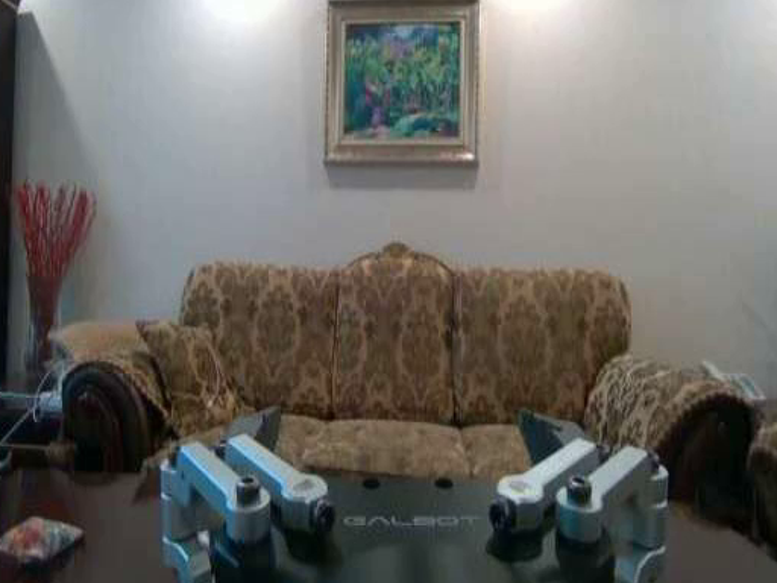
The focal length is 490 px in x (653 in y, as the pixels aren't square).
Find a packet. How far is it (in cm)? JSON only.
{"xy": [38, 539], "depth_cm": 80.0}
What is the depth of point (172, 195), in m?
2.644
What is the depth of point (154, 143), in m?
2.670
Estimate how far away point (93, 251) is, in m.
2.667
